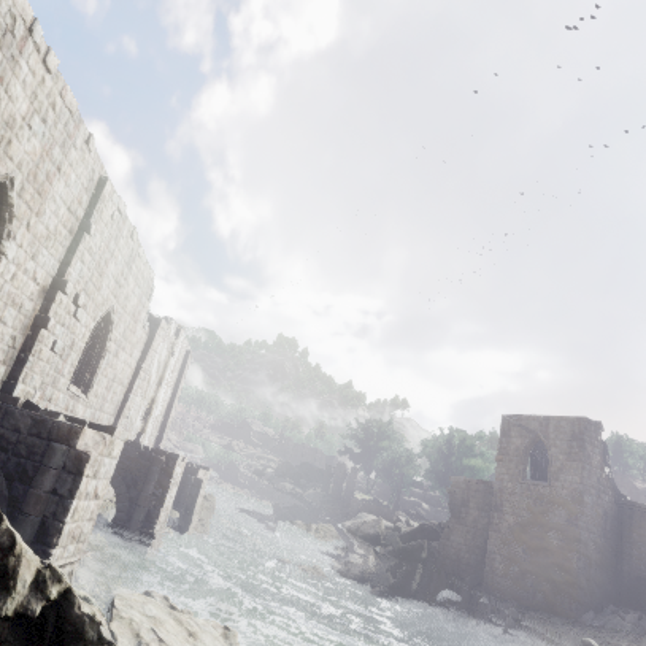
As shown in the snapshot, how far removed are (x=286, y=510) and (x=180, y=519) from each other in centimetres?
3656

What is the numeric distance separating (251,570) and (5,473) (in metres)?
18.1

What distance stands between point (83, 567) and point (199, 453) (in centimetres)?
6781

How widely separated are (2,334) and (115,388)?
370 inches

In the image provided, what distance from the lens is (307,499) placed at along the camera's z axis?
66903 millimetres

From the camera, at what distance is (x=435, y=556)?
39.6 meters

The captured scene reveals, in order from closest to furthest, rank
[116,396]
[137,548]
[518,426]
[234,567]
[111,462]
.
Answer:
[111,462] < [137,548] < [116,396] < [234,567] < [518,426]

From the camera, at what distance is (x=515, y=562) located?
33404mm

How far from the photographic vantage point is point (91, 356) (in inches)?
708

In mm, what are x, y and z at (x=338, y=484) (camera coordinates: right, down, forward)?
(1611, 20165, 65750)

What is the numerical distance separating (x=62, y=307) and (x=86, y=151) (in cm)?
424

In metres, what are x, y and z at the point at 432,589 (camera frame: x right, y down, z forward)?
(6.71, 16.77, 34.04)

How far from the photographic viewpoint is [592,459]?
33.1 metres

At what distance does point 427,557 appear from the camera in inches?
1607

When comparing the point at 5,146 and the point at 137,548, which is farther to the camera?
the point at 137,548

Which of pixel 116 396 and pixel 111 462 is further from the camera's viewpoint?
pixel 116 396

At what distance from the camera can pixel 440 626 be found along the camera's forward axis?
28036 millimetres

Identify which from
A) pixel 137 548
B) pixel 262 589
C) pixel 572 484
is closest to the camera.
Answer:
pixel 137 548

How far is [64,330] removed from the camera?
13798 millimetres

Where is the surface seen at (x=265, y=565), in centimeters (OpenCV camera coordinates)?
(-324, 1298, 2805)

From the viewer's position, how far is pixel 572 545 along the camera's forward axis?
31.2 meters

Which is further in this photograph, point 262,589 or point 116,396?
point 262,589

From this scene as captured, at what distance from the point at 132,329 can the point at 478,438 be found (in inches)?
2303
